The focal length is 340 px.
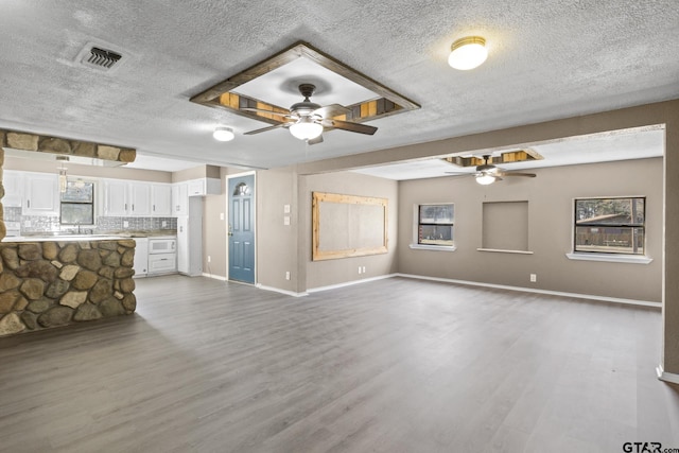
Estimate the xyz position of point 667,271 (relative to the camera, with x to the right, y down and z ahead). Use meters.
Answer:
(2.72, 0.37, 2.84)

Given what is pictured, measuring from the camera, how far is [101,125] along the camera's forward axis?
3.68m

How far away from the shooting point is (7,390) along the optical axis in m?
2.56

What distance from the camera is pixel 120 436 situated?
79.7 inches

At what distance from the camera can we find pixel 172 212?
27.9ft

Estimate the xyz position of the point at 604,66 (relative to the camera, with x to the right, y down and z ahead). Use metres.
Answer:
(1.75, -1.06, 2.27)

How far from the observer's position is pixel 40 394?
252 centimetres

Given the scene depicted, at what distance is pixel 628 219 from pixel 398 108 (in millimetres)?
5142

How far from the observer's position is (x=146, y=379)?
2766 millimetres

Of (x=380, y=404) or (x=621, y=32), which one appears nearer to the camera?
(x=621, y=32)

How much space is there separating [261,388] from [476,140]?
3351mm

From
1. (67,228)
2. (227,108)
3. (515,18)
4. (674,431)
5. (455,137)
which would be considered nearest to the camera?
(515,18)

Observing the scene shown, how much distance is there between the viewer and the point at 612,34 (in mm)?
1881

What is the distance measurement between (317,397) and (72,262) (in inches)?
150

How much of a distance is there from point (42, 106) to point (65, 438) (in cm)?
276

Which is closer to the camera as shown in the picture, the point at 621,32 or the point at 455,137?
the point at 621,32

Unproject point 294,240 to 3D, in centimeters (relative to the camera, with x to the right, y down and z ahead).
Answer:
(-80, 24, 607)

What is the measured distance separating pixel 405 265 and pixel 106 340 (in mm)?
6209

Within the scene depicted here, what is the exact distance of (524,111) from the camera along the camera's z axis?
10.4 ft

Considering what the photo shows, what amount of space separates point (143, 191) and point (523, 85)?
8.11 m

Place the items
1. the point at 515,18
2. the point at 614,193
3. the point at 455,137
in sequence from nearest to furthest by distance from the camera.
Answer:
1. the point at 515,18
2. the point at 455,137
3. the point at 614,193

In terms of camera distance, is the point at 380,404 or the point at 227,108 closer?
the point at 380,404

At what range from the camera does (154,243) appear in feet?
26.2
